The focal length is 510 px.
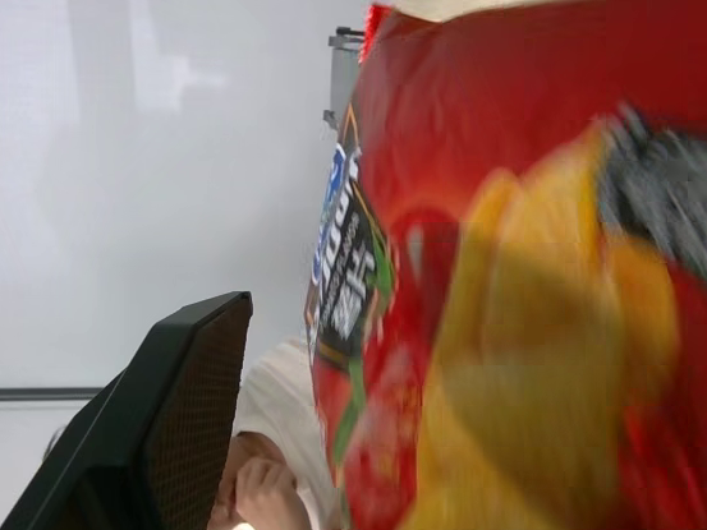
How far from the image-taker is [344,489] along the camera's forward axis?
0.121 m

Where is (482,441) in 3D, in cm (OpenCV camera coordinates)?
(2.0, 2.7, 7.7)

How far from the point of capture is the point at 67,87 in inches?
32.81

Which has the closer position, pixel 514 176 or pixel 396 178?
pixel 514 176

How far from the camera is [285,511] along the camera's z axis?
0.748 m

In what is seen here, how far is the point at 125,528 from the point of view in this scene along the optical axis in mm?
61

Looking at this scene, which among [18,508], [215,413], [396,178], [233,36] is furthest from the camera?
[233,36]

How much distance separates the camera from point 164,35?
81.2cm

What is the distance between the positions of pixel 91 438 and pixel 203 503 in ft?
0.077

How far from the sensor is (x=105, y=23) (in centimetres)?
79.9

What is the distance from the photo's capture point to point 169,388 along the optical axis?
67 mm

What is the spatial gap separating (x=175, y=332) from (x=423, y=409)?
0.046m

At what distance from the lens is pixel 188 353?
0.073m

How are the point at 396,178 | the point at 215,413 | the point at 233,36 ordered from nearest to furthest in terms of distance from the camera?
the point at 215,413 < the point at 396,178 < the point at 233,36

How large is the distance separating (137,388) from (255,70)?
85.6cm

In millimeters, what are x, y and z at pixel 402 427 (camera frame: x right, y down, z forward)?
(9, 31, 95)

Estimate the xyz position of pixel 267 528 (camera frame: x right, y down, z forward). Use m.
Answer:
(-0.127, 0.391, 0.749)

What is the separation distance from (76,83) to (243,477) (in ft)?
2.269

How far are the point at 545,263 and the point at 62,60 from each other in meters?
0.953

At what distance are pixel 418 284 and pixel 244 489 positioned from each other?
2.527 ft

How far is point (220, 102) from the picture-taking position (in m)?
0.860

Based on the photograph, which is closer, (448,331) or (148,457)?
(148,457)
